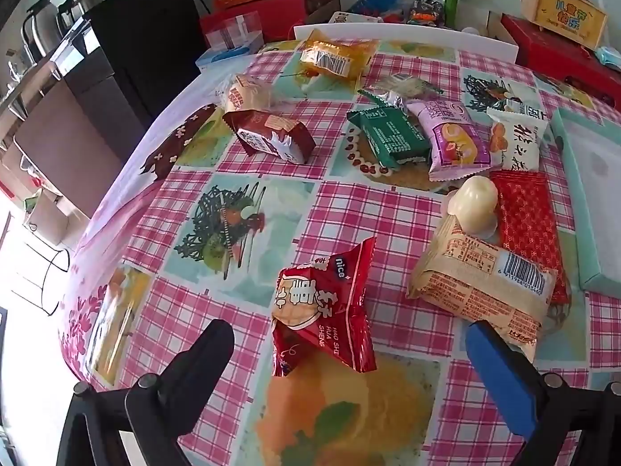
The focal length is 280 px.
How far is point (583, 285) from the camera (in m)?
0.162
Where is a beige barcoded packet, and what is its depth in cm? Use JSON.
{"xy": [475, 280], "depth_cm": 15.0}
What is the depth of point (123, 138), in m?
0.537
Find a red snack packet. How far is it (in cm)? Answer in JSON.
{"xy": [318, 308], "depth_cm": 13.1}
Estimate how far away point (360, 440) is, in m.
0.139
